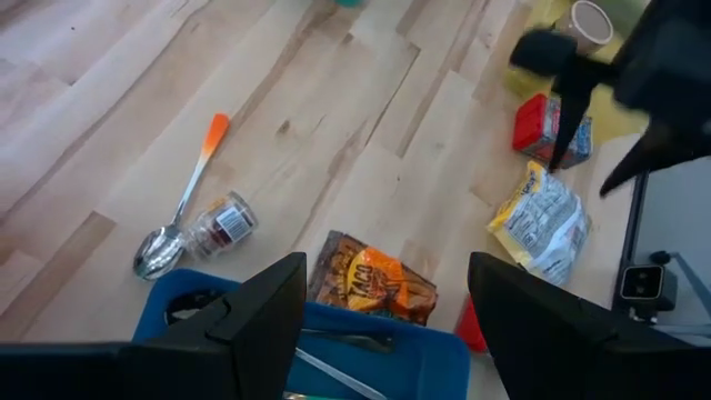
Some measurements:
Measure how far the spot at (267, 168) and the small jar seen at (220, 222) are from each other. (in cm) In the real scene, the spot at (267, 168) and the small jar seen at (220, 222) are separated by 8.6 centimeters, point to point.
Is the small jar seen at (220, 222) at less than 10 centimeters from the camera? No.
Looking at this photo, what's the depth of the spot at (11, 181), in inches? From where the picture was taken, the spot at (11, 181) is about 11.6 inches away.
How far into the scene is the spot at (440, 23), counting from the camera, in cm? The spot at (440, 23) has a depth from the camera of 48.4 centimeters.
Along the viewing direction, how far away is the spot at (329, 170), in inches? Along the camera's viewing axis, the spot at (329, 170) is 15.0 inches out.
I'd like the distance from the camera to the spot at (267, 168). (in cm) From the viewpoint of this photo, the spot at (267, 168) is 36.1 centimeters away.
